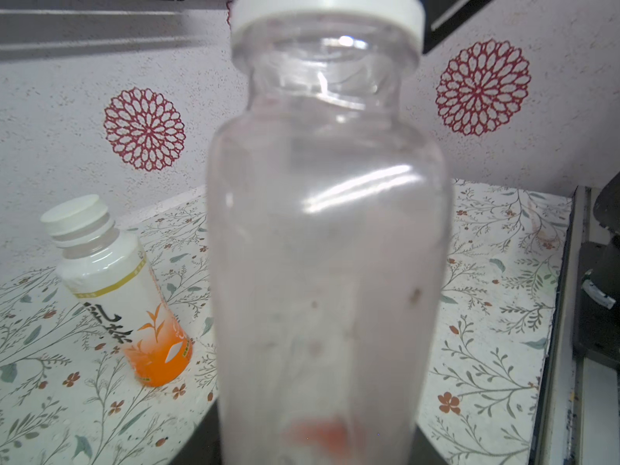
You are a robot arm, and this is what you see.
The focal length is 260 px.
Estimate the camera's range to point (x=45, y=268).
Maybe 47.5 centimeters.

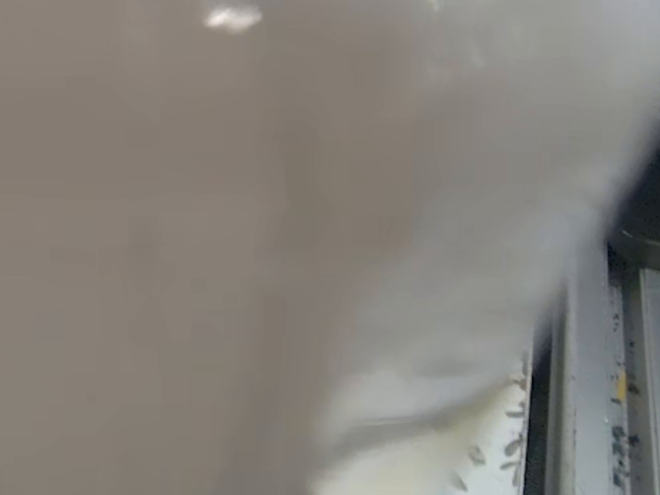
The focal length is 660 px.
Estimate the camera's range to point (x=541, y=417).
Maybe 22.2 centimeters.

